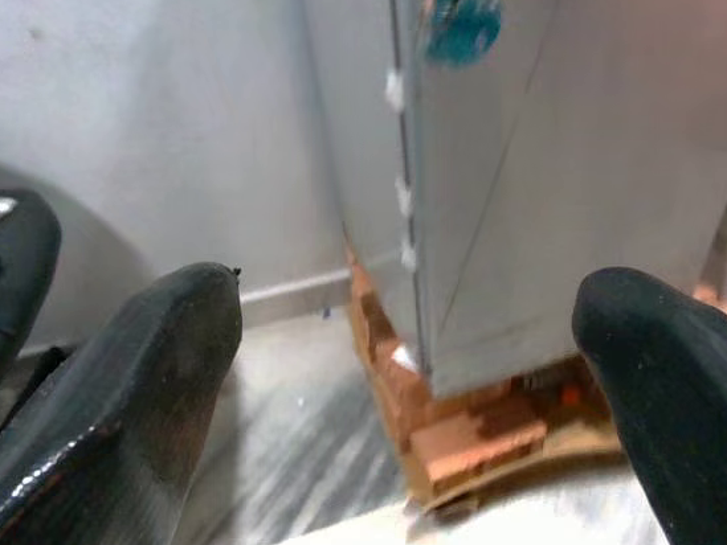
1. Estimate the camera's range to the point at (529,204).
575 mm
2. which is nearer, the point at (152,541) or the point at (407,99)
the point at (152,541)
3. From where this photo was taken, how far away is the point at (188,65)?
836 mm
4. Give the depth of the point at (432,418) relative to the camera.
877 mm
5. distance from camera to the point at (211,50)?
832 mm
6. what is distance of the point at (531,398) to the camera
952 mm
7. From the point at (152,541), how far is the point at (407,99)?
449 mm
